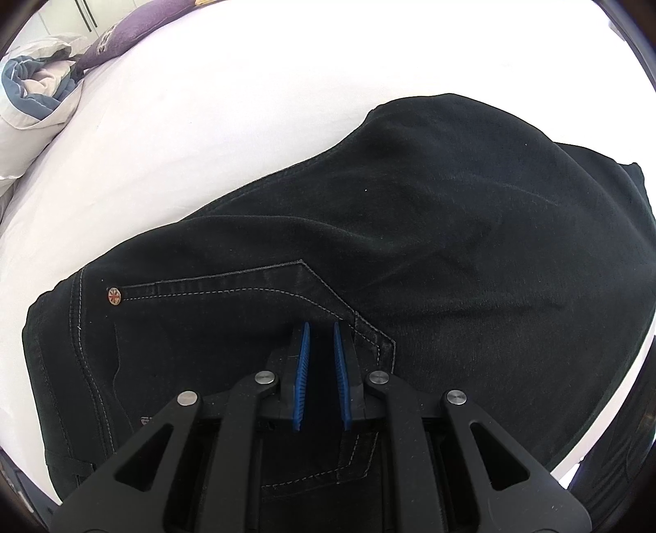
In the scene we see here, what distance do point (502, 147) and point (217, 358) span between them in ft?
0.926

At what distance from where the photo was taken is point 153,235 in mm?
138

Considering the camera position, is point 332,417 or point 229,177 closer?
point 332,417

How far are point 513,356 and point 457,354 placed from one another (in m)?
0.048

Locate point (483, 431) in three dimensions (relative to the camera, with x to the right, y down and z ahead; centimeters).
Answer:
(4.8, 5.0, 5.2)

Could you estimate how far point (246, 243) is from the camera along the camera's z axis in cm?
14.2

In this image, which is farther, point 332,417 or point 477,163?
point 477,163

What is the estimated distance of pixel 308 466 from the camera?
0.369ft

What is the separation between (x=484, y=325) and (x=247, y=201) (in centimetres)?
17.2

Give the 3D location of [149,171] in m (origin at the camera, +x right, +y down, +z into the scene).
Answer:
(-0.158, -0.085, 0.179)

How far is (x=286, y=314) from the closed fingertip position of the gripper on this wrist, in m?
0.022

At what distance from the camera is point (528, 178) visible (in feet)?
0.534

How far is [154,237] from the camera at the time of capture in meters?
0.138

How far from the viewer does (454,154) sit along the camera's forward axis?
0.529 feet

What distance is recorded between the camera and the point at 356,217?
152 millimetres

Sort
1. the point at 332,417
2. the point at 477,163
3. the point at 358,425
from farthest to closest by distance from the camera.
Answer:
the point at 477,163 → the point at 332,417 → the point at 358,425

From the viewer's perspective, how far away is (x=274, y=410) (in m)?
0.070

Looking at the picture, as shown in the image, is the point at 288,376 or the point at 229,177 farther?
the point at 229,177

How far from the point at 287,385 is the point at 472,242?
141mm

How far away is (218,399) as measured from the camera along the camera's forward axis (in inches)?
2.91

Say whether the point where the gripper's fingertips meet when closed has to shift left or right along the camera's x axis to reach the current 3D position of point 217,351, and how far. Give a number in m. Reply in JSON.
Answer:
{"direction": "left", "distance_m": 0.062}

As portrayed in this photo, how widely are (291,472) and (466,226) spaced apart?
7.45 inches

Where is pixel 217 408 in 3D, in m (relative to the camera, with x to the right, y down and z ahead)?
(-0.035, 0.047, 0.069)

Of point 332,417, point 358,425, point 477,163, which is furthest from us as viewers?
point 477,163

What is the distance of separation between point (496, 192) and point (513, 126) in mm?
102

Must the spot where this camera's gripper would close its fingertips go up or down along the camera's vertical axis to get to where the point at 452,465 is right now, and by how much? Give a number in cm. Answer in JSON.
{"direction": "down", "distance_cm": 2.1}

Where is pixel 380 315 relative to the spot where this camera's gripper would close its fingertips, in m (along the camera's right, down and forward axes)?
(0.033, -0.006, 0.008)
